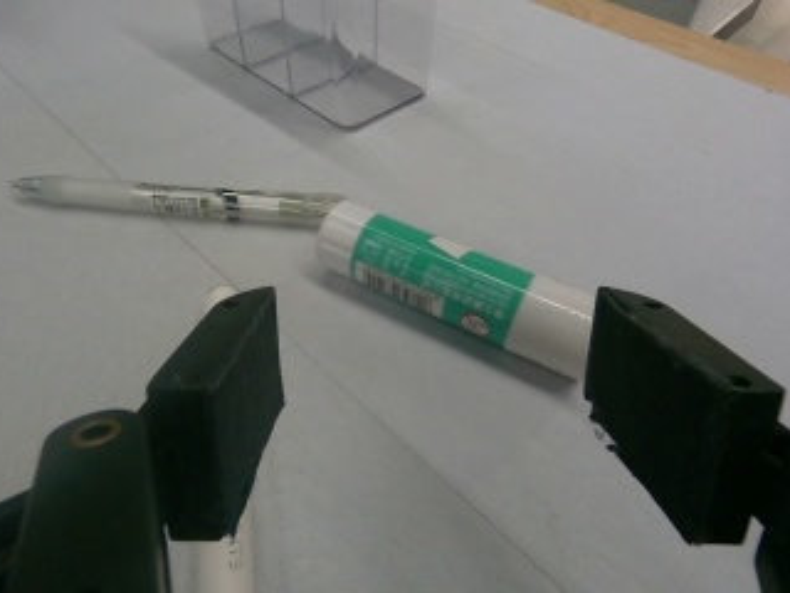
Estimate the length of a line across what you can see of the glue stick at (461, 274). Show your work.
True span ≈ 2.4 cm
Endpoints: (443, 320), (471, 249)
Span in the image = √((471 - 443)² + (320 - 249)²) = 76 px
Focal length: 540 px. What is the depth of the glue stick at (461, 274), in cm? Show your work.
Depth = focal length · true span / span in the image = 540 · 2.4 / 76 = 17.1 cm
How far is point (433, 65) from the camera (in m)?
0.303
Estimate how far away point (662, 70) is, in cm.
30.9
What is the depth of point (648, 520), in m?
0.143
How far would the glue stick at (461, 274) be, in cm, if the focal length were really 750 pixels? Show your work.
Depth = focal length · true span / span in the image = 750 · 2.4 / 76 = 23.7 cm
